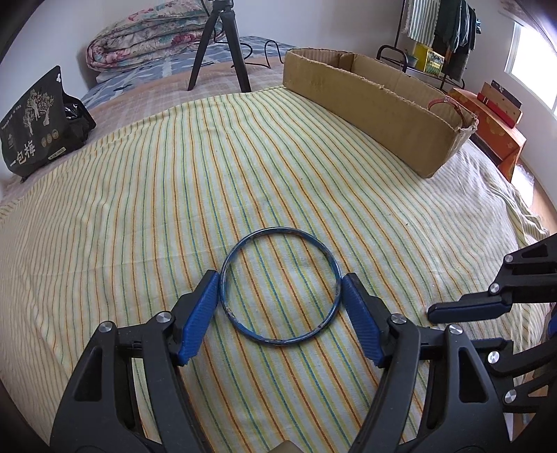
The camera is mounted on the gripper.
Query: camera to the surface at (219, 209) distance pls
I need it in cm.
Result: 14.4
Query: Work out how far the tripod at pixel (233, 43) is from the surface at (342, 221). I need it in cm.
Result: 29.9
Query: Report the depth value at the tripod at pixel (233, 43). I need it in cm.
Result: 23.4
Query: Compute the depth difference, the long cardboard box at pixel (366, 105) minus the surface at (156, 222). I need it in cm.
Result: 5.1
Query: hey which is further back, the surface at (263, 54) or the surface at (385, 327)
Result: surface at (263, 54)
Query: Any idea how far the long cardboard box at pixel (366, 105) is from the surface at (263, 54)? I need it in cm.
Result: 57.2
